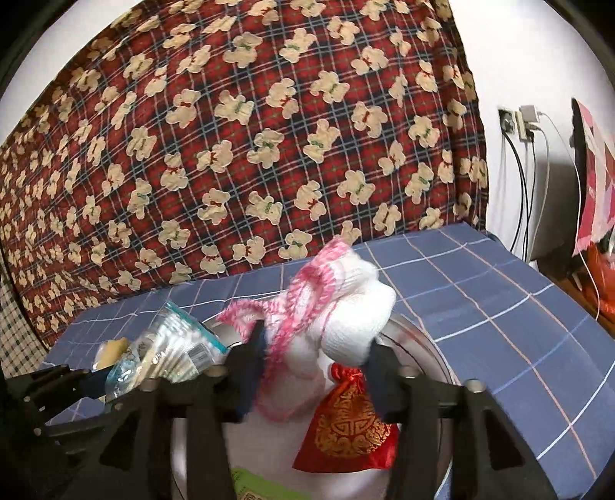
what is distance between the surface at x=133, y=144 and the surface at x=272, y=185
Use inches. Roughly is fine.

~12 in.

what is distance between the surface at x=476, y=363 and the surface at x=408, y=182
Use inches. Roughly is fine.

~15 in.

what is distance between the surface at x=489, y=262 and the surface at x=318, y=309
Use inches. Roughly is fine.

~15 in.

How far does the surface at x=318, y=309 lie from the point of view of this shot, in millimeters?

~97 mm.

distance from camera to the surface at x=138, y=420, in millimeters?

~48 mm.

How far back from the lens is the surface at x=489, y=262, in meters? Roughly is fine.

~0.33 m.

